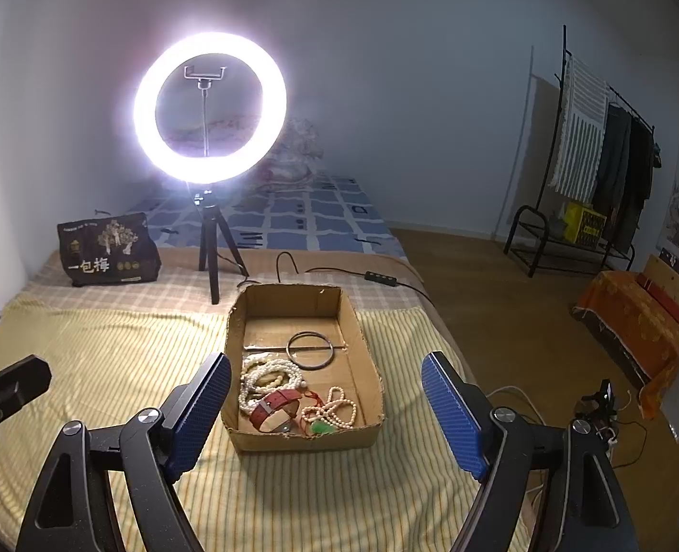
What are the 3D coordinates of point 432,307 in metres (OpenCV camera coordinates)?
(0.197, 0.066, 0.603)

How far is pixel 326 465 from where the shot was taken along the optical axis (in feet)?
0.909

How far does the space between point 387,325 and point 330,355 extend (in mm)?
129

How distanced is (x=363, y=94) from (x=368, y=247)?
1148 mm

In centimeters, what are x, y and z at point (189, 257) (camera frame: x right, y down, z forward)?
(-35.0, -4.5, 62.7)

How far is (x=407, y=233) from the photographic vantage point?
1.857m

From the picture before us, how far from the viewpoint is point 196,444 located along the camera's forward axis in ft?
0.243

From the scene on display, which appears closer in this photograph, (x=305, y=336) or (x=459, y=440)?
(x=459, y=440)

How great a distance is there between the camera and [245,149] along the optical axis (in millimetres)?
434

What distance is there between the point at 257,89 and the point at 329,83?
4.231 ft

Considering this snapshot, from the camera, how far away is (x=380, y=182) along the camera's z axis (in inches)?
68.95

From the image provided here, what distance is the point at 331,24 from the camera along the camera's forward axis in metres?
1.206

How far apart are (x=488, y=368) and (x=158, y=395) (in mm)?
959

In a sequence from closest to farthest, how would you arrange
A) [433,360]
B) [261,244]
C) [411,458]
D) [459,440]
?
[459,440]
[433,360]
[411,458]
[261,244]

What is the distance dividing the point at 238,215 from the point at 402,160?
45.78 inches

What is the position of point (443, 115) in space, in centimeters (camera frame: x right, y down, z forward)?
(64.9, -98.2, 154.1)

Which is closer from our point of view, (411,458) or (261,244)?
(411,458)

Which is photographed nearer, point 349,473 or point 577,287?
point 349,473

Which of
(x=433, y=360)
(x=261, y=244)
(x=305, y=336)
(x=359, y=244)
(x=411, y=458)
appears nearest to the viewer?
(x=433, y=360)

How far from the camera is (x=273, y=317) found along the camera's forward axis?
18.88 inches

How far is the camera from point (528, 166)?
171.7 cm

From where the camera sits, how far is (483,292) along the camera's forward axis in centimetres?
133.1

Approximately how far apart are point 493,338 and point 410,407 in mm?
855
